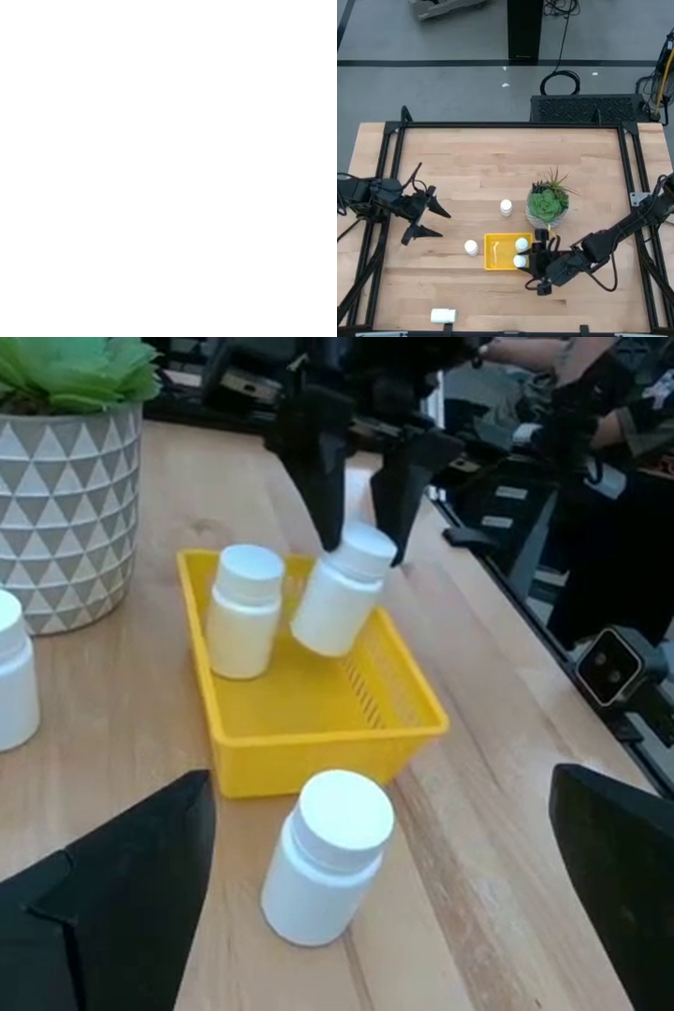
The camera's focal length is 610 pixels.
Does the camera see the pale triangle-patterned pot near (0, 496) at a greater distance than pixel (430, 595)?
=> No
What's the range from the camera to the white pill bottle near (343, 590)?
=> 12.9 in
Of the two, pixel (161, 559) and pixel (23, 903), which is closest to the camera?
=> Pixel (23, 903)
So how far away from us is pixel (34, 755) in this picture?
=> 11.4 in
Of pixel (352, 683) and pixel (186, 830), which has the smaller depth?
=> Pixel (186, 830)
What's the distance from my viewpoint to pixel (172, 979)?
=> 3.3 in
